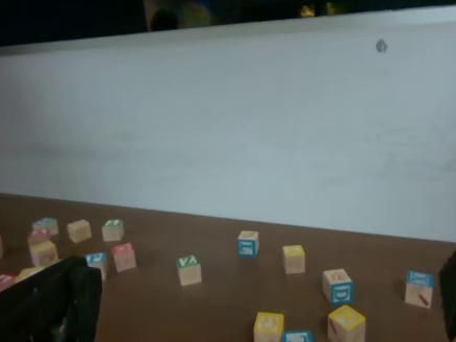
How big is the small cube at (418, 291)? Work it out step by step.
Real size ≈ 3.9 cm
Opposite edges: (417, 304), (421, 273)
Apparent size = √((421 - 417)² + (304 - 273)²) = 31 px
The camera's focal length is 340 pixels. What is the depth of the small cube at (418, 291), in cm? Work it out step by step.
Depth = focal length × real size / apparent size = 340 × 3.9 / 31 = 42.8 cm
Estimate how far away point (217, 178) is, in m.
0.705
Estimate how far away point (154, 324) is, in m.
0.418
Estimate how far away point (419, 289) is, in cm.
43.1
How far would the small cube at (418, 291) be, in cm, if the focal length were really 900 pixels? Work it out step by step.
Depth = focal length × real size / apparent size = 900 × 3.9 / 31 = 113.2 cm
